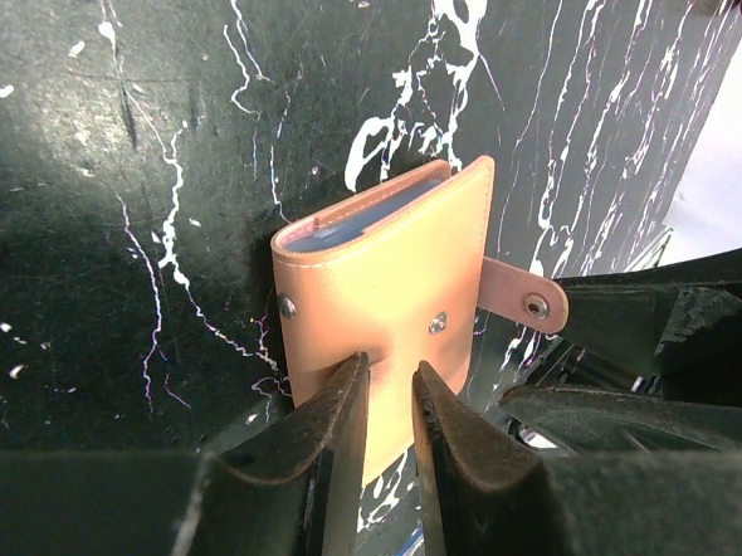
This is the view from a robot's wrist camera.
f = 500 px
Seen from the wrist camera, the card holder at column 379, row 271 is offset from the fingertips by 0.2 centimeters to the left.
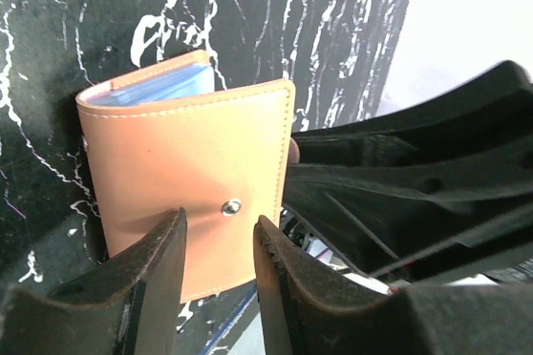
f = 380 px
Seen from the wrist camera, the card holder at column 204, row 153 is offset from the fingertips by 0.5 centimeters to the left.
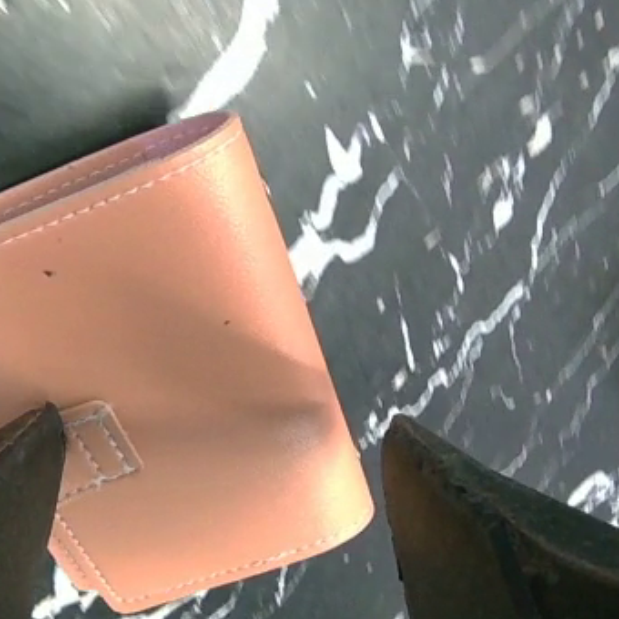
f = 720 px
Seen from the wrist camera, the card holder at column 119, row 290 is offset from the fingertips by 1.8 centimeters to the left.
